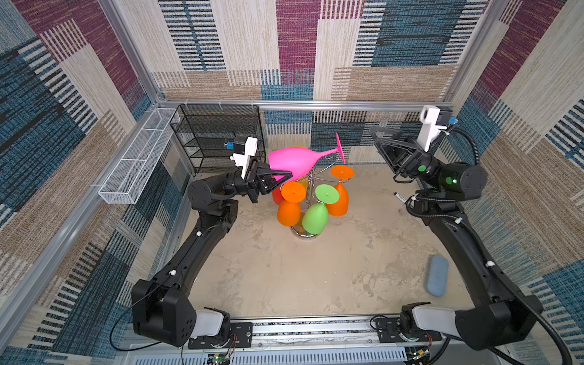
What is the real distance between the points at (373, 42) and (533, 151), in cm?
58.4
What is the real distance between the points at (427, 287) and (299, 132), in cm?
82.3
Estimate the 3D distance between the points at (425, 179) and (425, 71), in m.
0.618
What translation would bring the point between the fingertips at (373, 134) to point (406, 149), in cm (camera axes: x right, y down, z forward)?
5.0, 4.0, -4.4
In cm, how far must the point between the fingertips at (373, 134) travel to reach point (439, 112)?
12.5
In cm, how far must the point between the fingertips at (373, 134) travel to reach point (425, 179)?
15.6
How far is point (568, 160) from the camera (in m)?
0.556
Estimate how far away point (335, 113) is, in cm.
104.5
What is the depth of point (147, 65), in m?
0.851
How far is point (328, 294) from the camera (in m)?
0.829
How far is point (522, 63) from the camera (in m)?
0.663
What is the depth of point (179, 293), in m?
0.406
